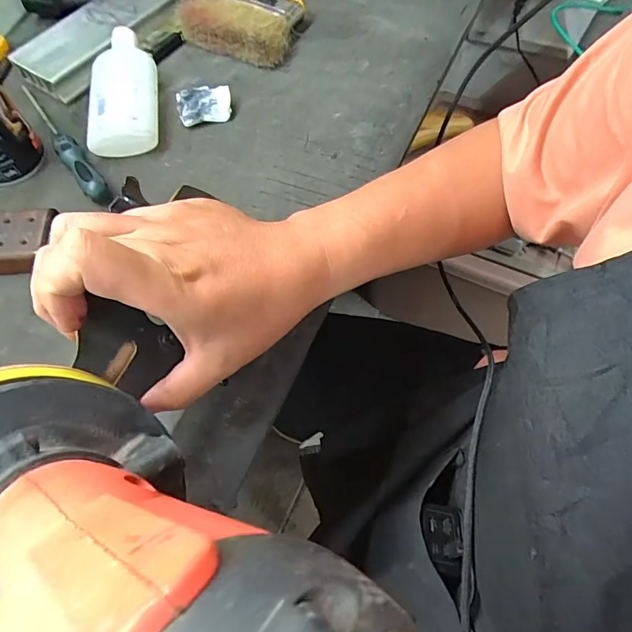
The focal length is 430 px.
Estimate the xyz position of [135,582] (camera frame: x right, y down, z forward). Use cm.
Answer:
(-2.8, 4.1, 6.6)

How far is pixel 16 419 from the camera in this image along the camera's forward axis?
159 mm

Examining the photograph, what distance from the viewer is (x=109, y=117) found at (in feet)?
1.30

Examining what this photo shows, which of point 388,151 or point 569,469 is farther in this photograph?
point 388,151

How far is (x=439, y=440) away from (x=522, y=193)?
0.23 metres

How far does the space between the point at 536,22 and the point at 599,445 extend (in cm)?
83.3

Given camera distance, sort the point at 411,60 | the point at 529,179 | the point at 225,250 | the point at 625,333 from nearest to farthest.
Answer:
1. the point at 625,333
2. the point at 225,250
3. the point at 529,179
4. the point at 411,60

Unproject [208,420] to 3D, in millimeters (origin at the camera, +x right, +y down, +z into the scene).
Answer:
(-73, 71, 293)

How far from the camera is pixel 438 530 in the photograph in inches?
13.77

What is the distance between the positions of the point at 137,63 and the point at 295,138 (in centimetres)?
17.0

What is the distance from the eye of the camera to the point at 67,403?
170 mm

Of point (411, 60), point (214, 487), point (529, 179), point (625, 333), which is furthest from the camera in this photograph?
point (411, 60)

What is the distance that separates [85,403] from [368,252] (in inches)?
7.41

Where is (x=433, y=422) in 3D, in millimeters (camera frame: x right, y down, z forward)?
(117, 106, 434)

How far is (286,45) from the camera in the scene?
455mm

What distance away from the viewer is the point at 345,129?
1.348ft

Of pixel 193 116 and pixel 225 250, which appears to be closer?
pixel 225 250

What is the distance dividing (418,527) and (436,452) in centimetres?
9.0

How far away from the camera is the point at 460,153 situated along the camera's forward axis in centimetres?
34.8

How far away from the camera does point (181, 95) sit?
426mm

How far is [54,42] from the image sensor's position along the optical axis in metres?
0.46

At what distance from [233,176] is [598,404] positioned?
32.7 cm

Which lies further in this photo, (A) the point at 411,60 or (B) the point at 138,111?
(A) the point at 411,60
